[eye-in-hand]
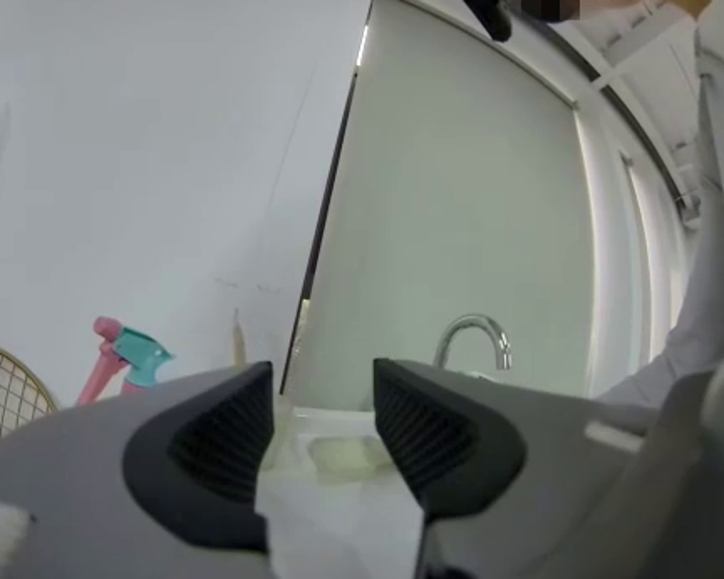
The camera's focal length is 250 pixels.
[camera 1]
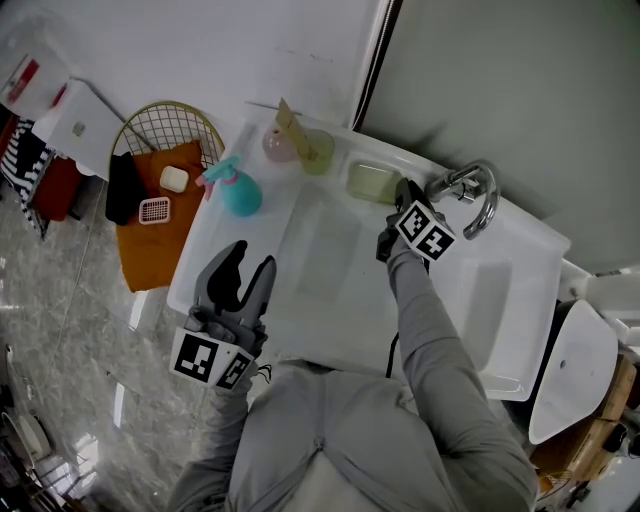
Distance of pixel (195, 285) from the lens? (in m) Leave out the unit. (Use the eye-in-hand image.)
0.375

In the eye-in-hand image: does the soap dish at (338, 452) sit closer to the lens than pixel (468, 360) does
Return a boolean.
true

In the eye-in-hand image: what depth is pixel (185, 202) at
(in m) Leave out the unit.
0.367

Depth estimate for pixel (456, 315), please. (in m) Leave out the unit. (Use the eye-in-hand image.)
0.758

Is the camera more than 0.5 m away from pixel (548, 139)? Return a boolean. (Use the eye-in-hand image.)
true

